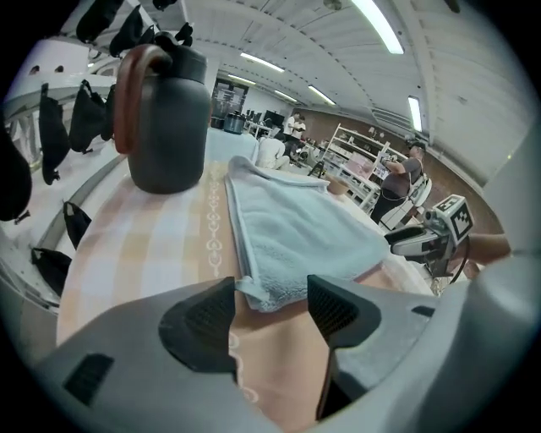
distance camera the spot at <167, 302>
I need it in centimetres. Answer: Its depth is about 4.5 cm.
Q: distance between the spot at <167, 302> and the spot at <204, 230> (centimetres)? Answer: Approximately 11.7 cm.
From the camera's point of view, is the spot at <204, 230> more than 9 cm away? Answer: yes
